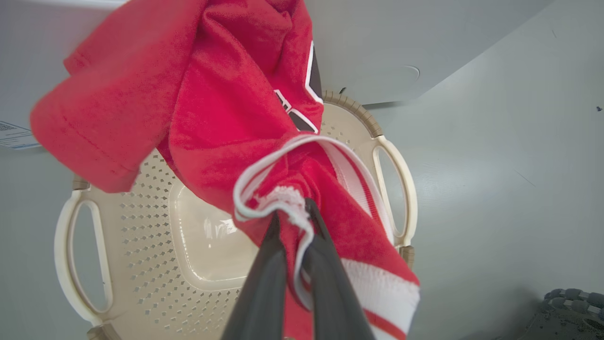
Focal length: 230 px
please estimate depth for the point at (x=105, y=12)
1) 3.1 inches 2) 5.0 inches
2
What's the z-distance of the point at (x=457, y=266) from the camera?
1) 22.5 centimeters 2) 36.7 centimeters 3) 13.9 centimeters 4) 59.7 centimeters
2
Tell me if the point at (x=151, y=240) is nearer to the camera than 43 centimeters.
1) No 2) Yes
2
